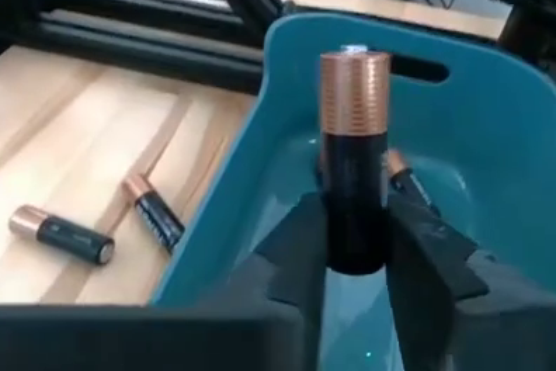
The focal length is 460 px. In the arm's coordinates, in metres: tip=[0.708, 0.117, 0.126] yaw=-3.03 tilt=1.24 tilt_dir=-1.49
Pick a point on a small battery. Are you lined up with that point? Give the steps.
Small battery: at (37, 225)
Going straight down, the gripper lands at: (349, 212)
Error right in the image ~ -0.129 m
Error up in the image ~ 0.065 m, after correcting for the viewing angle (in raw pixels, the point is below the landing spot)
Image right, in the arm's axes = (cos(yaw), sin(yaw)) = (cos(-3.03), sin(-3.03)) = (-0.994, -0.111)
Image up, in the arm's axes = (-sin(yaw), cos(yaw)) = (0.111, -0.994)
Move = error right * image right + error up * image up = -0.129 * (-0.994, -0.111) + 0.065 * (0.111, -0.994) = (0.135, -0.050) m
Target = tip + move = (0.708, 0.117) + (0.135, -0.050) = (0.843, 0.067) m
Length of the move = sqrt(0.135**2 + (-0.050)**2) = 0.144 m
Lined up (within 0.02 m)? 0.144 >= 0.02, so no
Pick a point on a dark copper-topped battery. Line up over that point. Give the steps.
Dark copper-topped battery: at (355, 68)
Going straight down, the gripper lands at: (349, 212)
Error right in the image ~ -0.005 m
Error up in the image ~ 0.005 m
Image right, in the arm's axes = (cos(yaw), sin(yaw)) = (cos(-3.03), sin(-3.03)) = (-0.994, -0.111)
Image up, in the arm's axes = (-sin(yaw), cos(yaw)) = (0.111, -0.994)
Move = error right * image right + error up * image up = -0.005 * (-0.994, -0.111) + 0.005 * (0.111, -0.994) = (0.006, -0.004) m
Target = tip + move = (0.708, 0.117) + (0.006, -0.004) = (0.714, 0.113) m
Length of the move = sqrt(0.006**2 + (-0.004)**2) = 0.007 m
Lined up before moving (within 0.02 m)? 0.007 < 0.02, so yes
